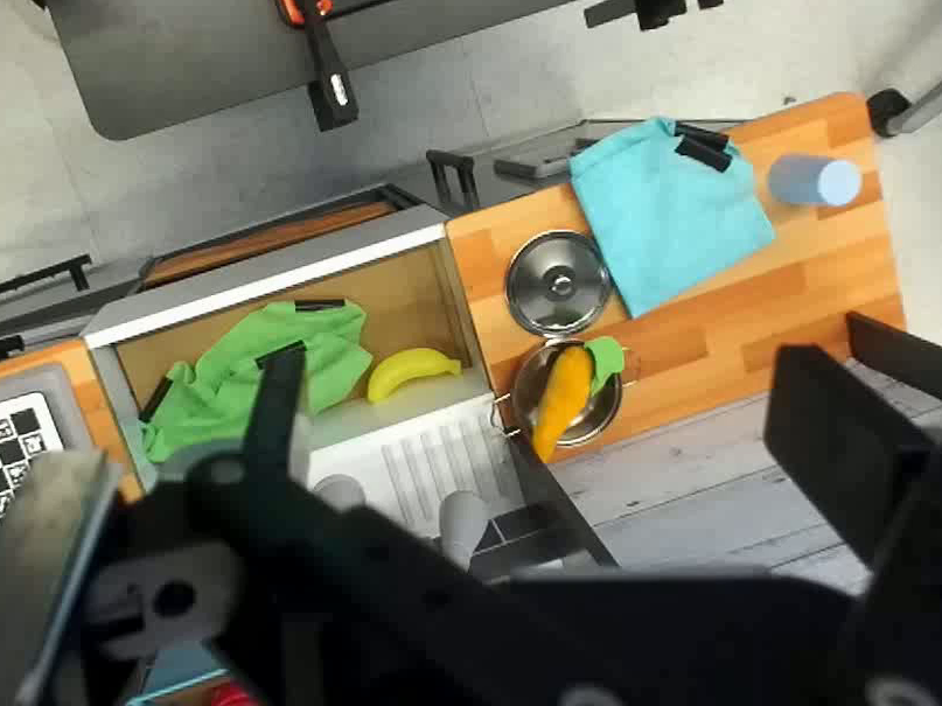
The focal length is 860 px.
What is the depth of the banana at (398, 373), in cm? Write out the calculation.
Real size ≈ 8.6 cm
Edges: (367, 385), (448, 356)
Apparent size = √((448 - 367)² + (385 - 356)²) = 86 px
Distance from the camera = focal length × real size / apparent size = 860 × 8.6 / 86 = 86.0 cm
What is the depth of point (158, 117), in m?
0.686
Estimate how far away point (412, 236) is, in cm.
79.3
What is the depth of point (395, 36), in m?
0.693
